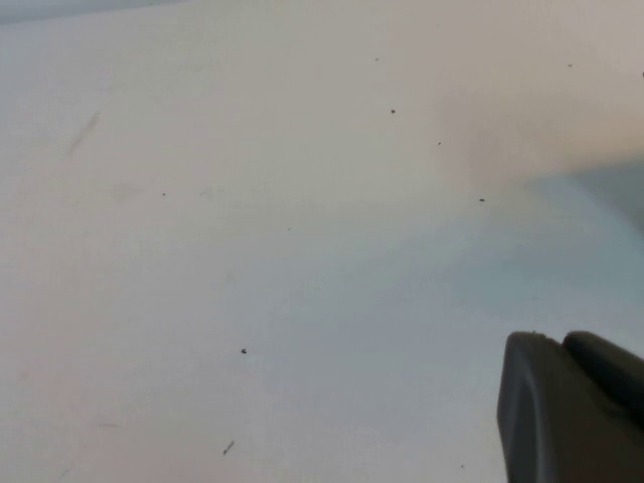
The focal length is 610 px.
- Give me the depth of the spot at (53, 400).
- ~11.8 in
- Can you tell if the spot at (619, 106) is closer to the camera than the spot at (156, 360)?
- no
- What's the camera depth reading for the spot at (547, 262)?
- ~12.4 in
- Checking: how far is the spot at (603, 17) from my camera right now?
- ~18.6 in
